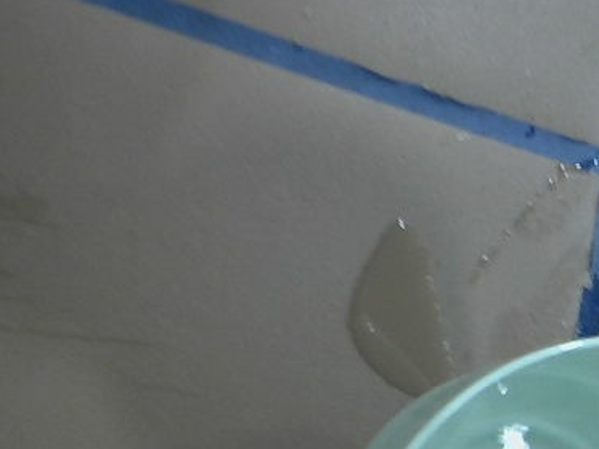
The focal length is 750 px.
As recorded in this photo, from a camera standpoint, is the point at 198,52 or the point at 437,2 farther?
the point at 437,2

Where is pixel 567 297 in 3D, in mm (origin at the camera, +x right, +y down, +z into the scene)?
(95, 26, 268)

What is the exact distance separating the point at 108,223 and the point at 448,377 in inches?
4.85

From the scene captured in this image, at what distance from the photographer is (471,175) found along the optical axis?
0.855ft

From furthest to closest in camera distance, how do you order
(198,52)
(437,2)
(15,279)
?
1. (437,2)
2. (198,52)
3. (15,279)

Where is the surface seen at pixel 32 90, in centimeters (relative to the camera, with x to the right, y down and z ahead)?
(-8.0, -4.0, 22.1)

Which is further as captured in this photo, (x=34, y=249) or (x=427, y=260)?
(x=427, y=260)

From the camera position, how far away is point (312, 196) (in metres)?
0.244

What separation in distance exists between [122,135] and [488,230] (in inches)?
5.03

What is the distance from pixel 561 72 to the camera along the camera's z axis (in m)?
0.274

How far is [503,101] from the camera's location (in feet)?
0.873

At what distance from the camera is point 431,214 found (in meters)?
0.255

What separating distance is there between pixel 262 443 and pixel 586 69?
0.177 metres

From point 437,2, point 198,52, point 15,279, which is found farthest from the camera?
point 437,2

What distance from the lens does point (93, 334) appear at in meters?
0.221

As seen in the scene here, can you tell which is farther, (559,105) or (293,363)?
(559,105)

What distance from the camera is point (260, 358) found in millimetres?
235

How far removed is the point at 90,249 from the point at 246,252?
1.88 inches

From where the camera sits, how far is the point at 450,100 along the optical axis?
0.260m

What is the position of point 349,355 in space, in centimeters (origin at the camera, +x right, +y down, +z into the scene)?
(1.6, 4.3, 24.4)

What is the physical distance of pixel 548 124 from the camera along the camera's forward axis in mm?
271

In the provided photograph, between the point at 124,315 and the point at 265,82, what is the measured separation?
0.086m

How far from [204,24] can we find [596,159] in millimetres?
149
